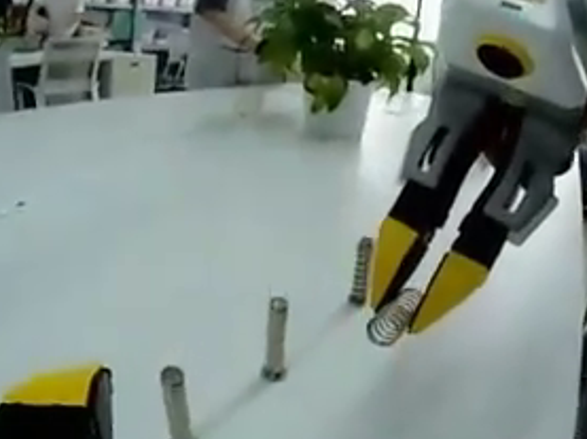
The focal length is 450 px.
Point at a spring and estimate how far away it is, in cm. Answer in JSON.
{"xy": [393, 321], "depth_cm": 21.0}
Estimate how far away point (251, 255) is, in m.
0.416
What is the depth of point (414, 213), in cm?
22.5
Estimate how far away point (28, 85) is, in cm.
235.3
